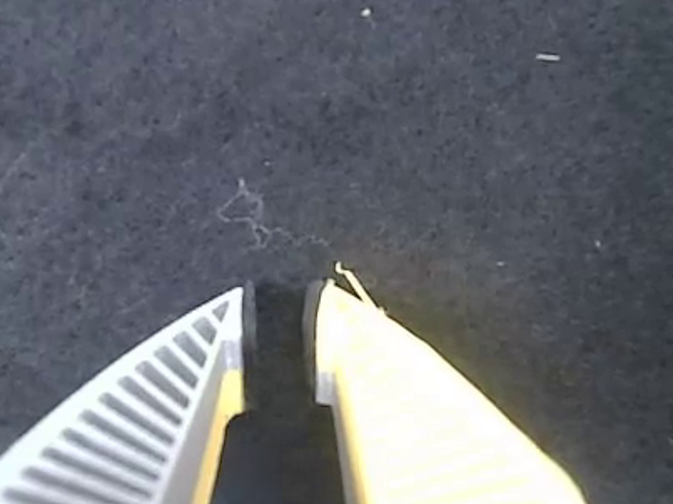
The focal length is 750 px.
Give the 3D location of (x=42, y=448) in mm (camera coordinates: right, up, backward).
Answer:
(-35, -24, -91)

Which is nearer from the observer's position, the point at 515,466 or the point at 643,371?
the point at 515,466

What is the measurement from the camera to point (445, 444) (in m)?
0.090

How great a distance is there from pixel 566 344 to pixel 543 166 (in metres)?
0.030

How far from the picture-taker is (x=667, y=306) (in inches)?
5.01

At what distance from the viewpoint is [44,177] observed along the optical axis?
0.401 feet

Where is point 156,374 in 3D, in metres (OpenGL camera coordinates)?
(-0.025, -0.017, -0.106)

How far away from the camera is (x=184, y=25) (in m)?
0.117

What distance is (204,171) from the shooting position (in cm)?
12.2

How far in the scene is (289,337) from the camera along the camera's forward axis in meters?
0.128

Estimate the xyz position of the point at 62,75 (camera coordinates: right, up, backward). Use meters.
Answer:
(-0.044, 0.028, -0.119)

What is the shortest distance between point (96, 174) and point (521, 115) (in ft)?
0.228

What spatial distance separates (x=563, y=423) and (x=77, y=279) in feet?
0.280

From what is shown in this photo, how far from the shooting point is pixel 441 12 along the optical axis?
4.61 inches

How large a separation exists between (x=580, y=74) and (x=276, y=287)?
2.34 inches

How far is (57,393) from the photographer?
13.0 cm

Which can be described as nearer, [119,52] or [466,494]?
[466,494]

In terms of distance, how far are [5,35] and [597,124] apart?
9.5cm

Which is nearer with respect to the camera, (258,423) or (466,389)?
(466,389)

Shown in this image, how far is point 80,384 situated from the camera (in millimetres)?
129

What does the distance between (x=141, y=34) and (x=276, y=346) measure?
5.6cm
